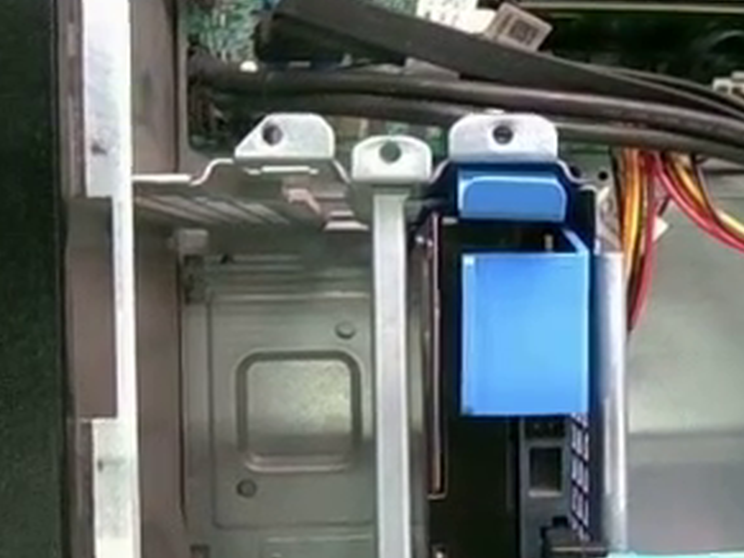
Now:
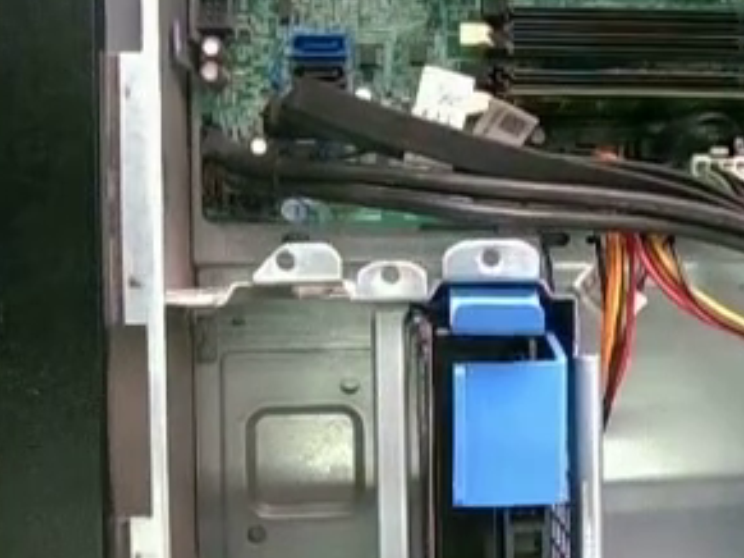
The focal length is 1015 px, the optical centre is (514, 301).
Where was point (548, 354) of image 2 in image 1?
[567, 247]
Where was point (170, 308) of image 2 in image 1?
[140, 191]
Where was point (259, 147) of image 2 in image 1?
[249, 67]
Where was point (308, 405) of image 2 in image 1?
[302, 351]
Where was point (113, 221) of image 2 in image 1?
[73, 78]
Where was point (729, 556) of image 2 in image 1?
out of view
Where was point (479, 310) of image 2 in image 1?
[491, 190]
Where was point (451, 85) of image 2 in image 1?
out of view
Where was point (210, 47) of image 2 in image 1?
out of view
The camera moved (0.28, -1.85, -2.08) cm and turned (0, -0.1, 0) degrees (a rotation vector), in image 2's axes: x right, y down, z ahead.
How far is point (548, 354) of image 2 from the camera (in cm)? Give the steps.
Same point in image 1: (567, 247)
Lens distortion: small
With the camera's turn undone = (567, 247) rotated by (0, 0.1, 0) degrees = (569, 247)
Parallax in y = 247 − 354 = -107 px
Pixels from centre = 247 − 301 = -54 px
Depth = (focal length × move down − pixels from centre × move ahead) ÷ parallax = (1015 × (-1.85) − (-54) × (-2.08)) ÷ (-107) = (-1877.75 − 112.32) ÷ (-107) = -1990.07 ÷ (-107) = 18.6 cm
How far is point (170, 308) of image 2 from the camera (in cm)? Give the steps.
Same point in image 1: (140, 191)
Lens distortion: small
With the camera's turn undone = (140, 191) rotated by (0, 0.1, 0) degrees = (142, 191)
Parallax in y = 191 − 308 = -117 px
Pixels from centre = 191 − 301 = -110 px
Depth = (focal length × move down − pixels from centre × move ahead) ÷ parallax = (1015 × (-1.85) − (-110) × (-2.08)) ÷ (-117) = (-1877.75 − 228.8) ÷ (-117) = -2106.55 ÷ (-117) = 18.0 cm
